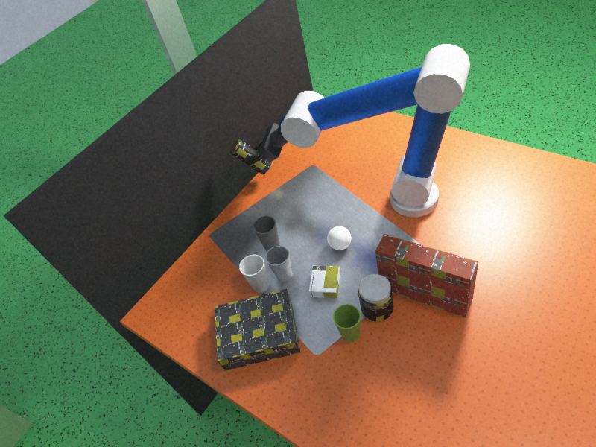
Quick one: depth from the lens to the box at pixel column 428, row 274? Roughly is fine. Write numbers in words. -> One hundred thirteen centimetres
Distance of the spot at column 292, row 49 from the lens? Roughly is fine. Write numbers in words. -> One hundred seventy-three centimetres
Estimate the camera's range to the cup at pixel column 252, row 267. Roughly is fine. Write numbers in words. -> One hundred thirty-four centimetres
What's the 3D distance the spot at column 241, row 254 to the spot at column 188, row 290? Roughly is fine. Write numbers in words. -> Eighteen centimetres
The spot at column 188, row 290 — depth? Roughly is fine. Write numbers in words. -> One hundred forty centimetres
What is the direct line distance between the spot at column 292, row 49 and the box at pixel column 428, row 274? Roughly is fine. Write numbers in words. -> One hundred centimetres
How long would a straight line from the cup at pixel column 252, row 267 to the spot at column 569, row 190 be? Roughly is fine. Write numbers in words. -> Ninety-two centimetres
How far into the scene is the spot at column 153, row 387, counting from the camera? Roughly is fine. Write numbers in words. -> Two hundred twenty-one centimetres
